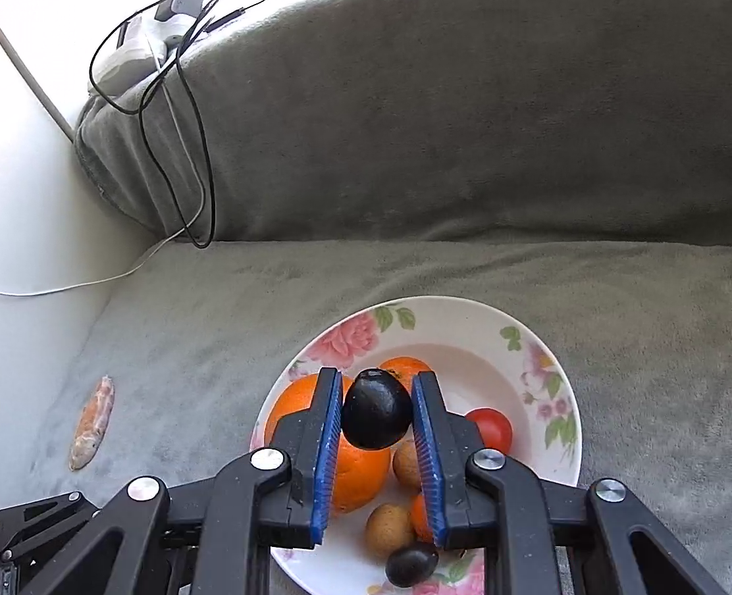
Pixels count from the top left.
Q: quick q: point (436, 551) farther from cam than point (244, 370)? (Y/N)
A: N
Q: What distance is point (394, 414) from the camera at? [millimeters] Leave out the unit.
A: 111
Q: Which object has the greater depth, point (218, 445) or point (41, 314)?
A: point (41, 314)
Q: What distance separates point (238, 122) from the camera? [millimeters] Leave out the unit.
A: 292
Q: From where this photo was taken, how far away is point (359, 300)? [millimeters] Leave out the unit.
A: 295
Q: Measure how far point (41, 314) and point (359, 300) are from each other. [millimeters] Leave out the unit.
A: 410
